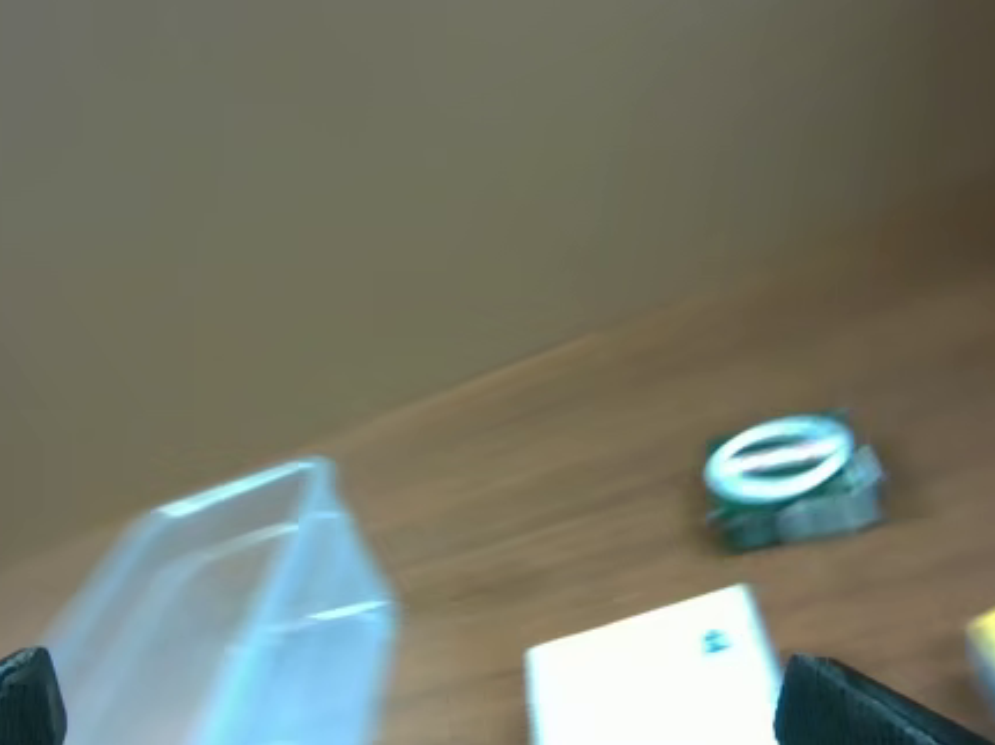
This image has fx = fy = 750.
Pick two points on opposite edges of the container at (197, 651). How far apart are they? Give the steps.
Physical size: about 16.5 cm
Opposite edges: (49, 645), (389, 645)
Size in pixels = 389 - 49 = 340 px
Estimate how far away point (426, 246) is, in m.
0.582
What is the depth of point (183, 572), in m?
0.421
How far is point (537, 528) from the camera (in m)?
0.429
